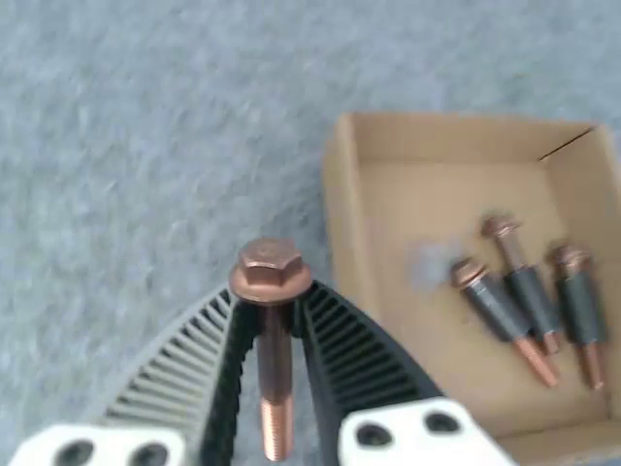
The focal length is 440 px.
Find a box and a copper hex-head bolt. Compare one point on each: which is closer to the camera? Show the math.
Box: at (410, 179), depth ~ 23.6 cm
Copper hex-head bolt: at (270, 276), depth ~ 10.5 cm
Comparison: 10.5 < 23.6
Closer to the camera: copper hex-head bolt
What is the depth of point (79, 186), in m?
0.22
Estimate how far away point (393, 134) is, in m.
0.22
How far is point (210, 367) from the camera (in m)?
0.09
